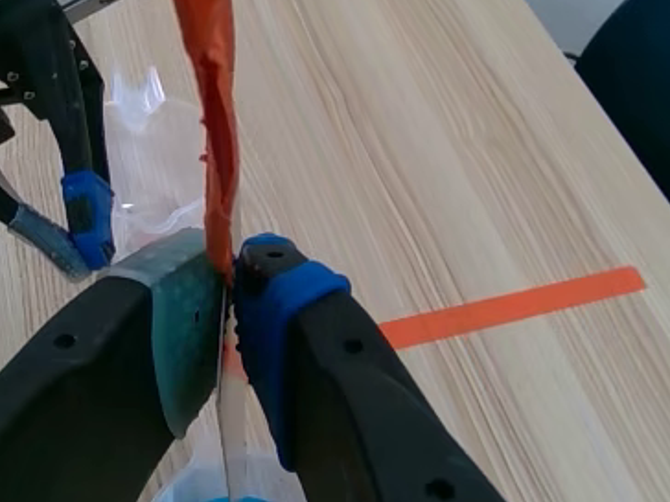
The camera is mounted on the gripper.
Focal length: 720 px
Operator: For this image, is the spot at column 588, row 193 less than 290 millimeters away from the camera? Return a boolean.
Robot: false
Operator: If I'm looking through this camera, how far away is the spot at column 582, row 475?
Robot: ~436 millimeters
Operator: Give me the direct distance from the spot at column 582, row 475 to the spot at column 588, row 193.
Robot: ~222 millimeters
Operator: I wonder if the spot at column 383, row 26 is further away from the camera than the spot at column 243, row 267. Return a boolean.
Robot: true
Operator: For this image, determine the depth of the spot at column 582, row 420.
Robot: ~456 millimeters
